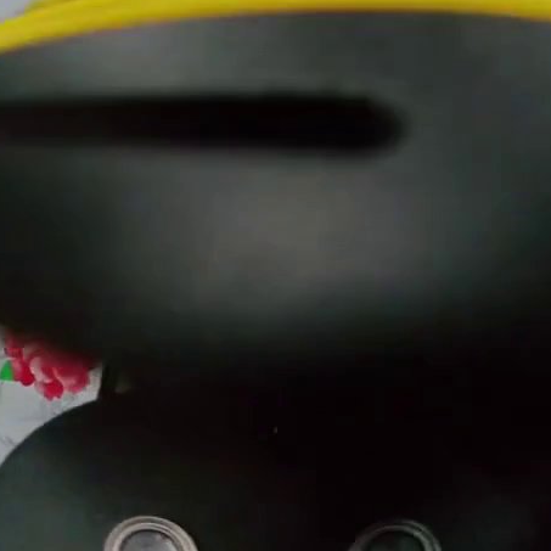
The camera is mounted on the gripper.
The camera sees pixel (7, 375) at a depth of 26.3 centimeters.
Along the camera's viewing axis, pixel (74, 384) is 28.5 centimeters out.
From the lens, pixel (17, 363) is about 26.5 centimeters away.
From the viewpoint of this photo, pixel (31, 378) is 27.1 centimeters away.
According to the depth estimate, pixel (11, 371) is 26.4 centimeters from the camera.
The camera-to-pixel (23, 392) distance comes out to 27.0 centimeters.
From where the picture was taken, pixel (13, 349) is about 26.3 centimeters away.
